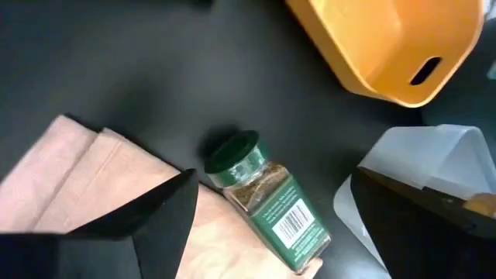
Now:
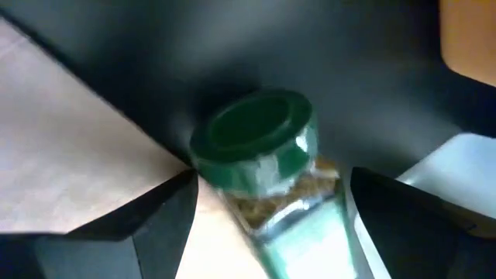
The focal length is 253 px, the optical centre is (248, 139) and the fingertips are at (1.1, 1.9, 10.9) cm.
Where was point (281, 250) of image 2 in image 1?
[265, 216]
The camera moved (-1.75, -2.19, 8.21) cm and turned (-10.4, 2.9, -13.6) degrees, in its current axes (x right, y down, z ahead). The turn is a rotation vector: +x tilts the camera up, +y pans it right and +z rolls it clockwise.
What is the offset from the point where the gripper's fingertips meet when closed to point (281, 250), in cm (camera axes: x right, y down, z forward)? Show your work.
Match in image 1: (265, 216)
Lens distortion: small
Corrected for the turn = (265, 216) rotated by (10.4, -2.9, 13.6) degrees = (239, 169)
Shift in y = 169 − 250 = -81 px
Pixels from centre = 169 − 139 = 30 px
Depth = (focal length × move down − pixels from centre × move ahead) / shift = (253 × (-2.19) − 30 × 8.21) / (-81) = (-554.07 − 246.3) / (-81) = -800.37 / (-81) = 9.9 cm
Right of the camera = (x − centre x) × depth / focal length = (281 − 248) × 9.9 / 253 = 1.3 cm
Down from the camera = (y − centre y) × depth / focal length = (250 − 139) × 9.9 / 253 = 4.3 cm
From the fingertips = (right, down, depth) − fingertips = (1.3, 4.3, 9.9) − (1.1, 1.9, 10.9) = (0.2, 2.4, -1.0) cm
Would the fingertips close on that exact spot? no
